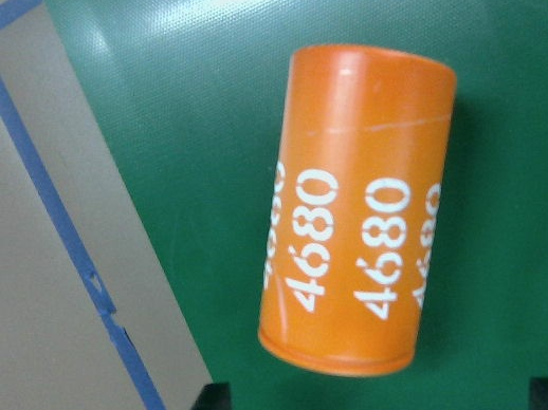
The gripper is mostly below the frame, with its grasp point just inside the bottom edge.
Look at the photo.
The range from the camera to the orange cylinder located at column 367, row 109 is 0.114 m.
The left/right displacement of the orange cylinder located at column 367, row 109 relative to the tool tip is 0.005 m to the left.
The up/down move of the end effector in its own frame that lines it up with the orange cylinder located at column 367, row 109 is 0.087 m up.
